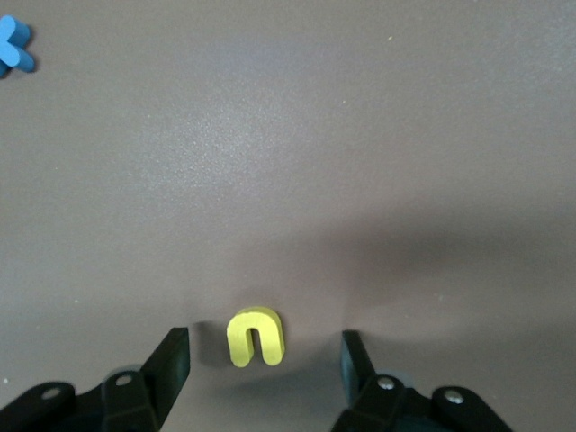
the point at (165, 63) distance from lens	158 millimeters
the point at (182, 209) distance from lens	161 millimeters
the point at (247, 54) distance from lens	151 millimeters
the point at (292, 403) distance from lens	159 millimeters
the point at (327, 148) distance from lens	148 millimeters
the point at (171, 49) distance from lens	157 millimeters
